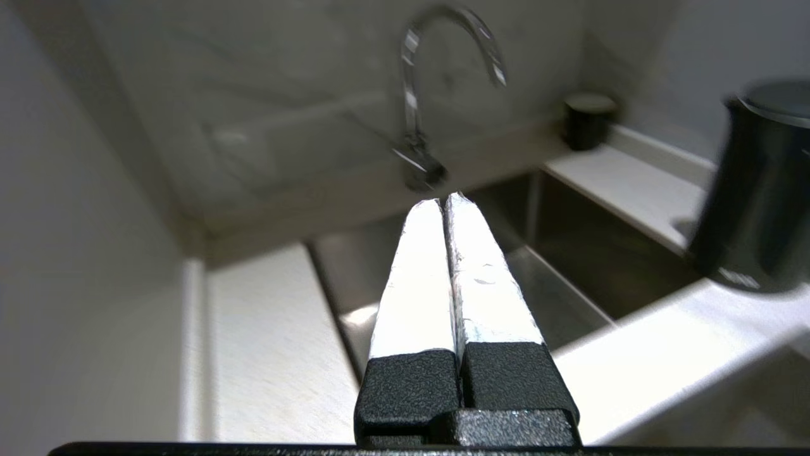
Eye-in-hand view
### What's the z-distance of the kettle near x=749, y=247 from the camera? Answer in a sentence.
The depth of the kettle near x=749, y=247 is 49.4 cm.

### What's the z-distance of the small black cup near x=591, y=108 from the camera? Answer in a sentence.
The depth of the small black cup near x=591, y=108 is 80.9 cm.

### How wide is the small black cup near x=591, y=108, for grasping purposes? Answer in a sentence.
A gripper closing on the small black cup near x=591, y=108 needs an opening of about 8.9 cm.

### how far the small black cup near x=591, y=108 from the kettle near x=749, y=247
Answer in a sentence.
In the real scene, the small black cup near x=591, y=108 and the kettle near x=749, y=247 are separated by 41.4 cm, point to point.

